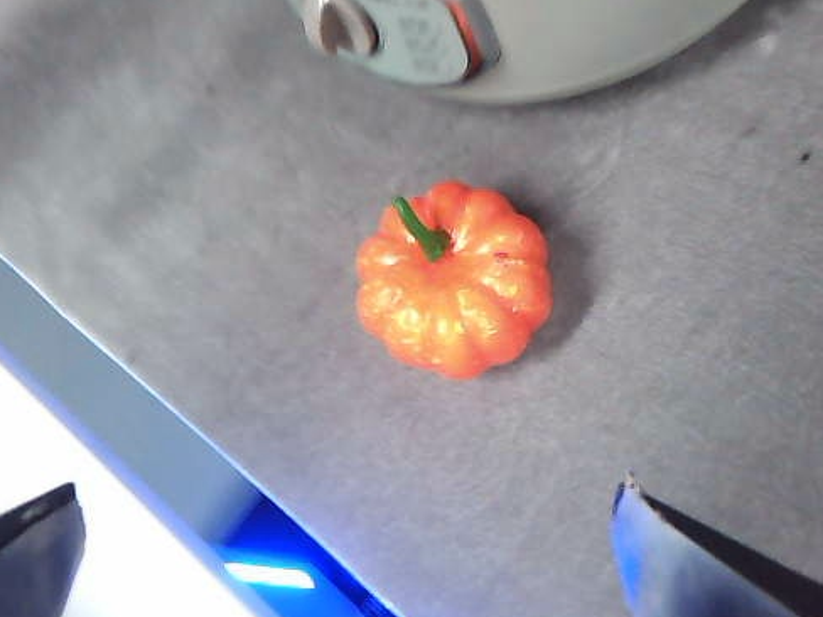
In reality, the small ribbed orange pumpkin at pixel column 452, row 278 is 3.1 inches wide.
